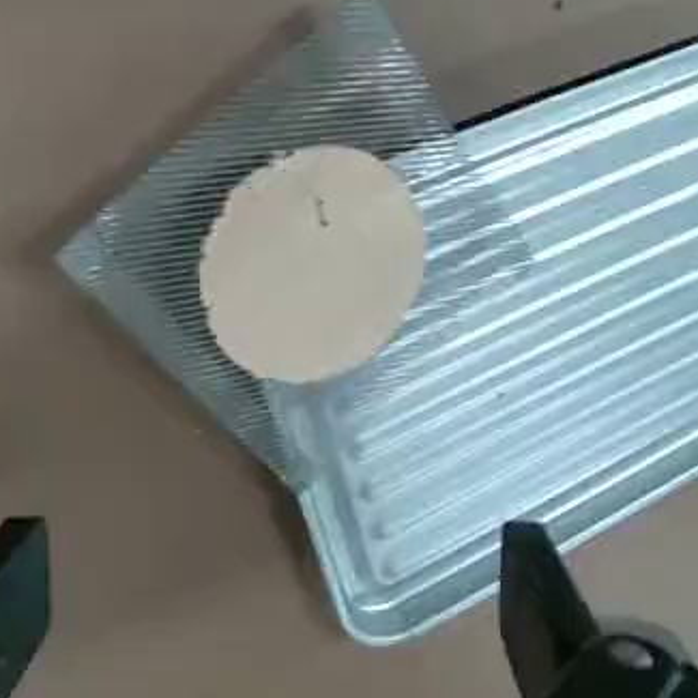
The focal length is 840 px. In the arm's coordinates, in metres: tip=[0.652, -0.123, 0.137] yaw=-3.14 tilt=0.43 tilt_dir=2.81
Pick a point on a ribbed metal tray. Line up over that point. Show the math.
Ribbed metal tray: at (589, 385)
Spot straight below the gripper: (149, 332)
Offset right in the image ≈ 0.192 m
Offset up in the image ≈ -0.056 m
Image right, in the arm's axes = (cos(yaw), sin(yaw)) = (cos(-3.14), sin(-3.14)) = (-1.000, -0.002)
Image up, in the arm's axes = (-sin(yaw), cos(yaw)) = (0.002, -1.000)
Move = offset right × image right + offset up × image up = 0.192 × (-1.000, -0.002) + (-0.056) × (0.002, -1.000) = (-0.192, 0.056) m
Goal = tip + move = (0.652, -0.123) + (-0.192, 0.056) = (0.460, -0.067) m
Length of the move = √((-0.192)² + 0.056²) = 0.200 m
Lined up before moving (within 0.02 m)? 0.200 ≥ 0.02, so no
